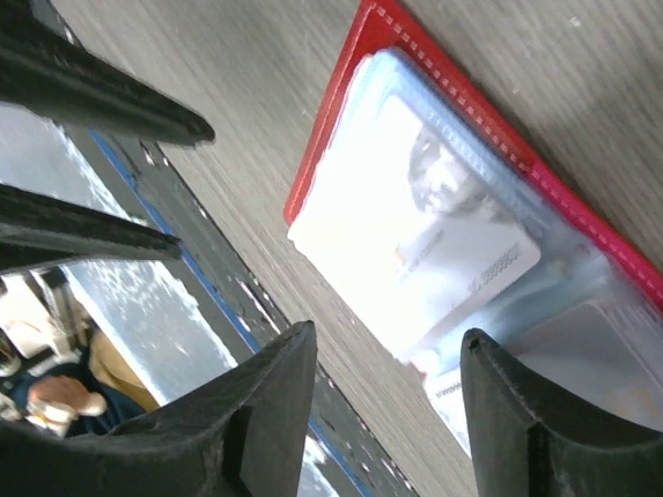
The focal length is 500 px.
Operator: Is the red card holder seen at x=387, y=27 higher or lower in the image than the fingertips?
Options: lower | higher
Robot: higher
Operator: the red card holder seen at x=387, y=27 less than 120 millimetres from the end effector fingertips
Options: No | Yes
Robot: Yes
